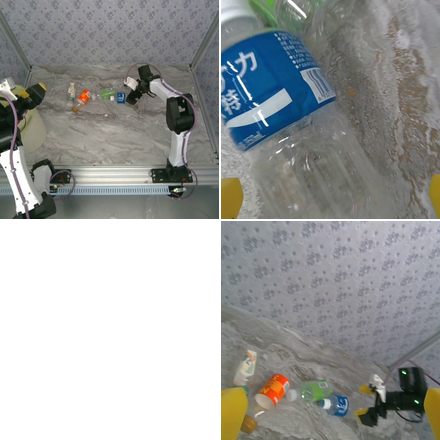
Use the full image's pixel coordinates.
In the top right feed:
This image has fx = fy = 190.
In this picture, the blue-labelled bottle located at (269, 92) is left of the gripper or right?
Answer:
left
In the image, to point at the blue-labelled bottle located at (269, 92), up or down for the end effector?
Answer:
up
What is the depth gap between the gripper fingertips and the blue-labelled bottle located at (269, 92), along the approach direction only?
Answer:
1.3 cm
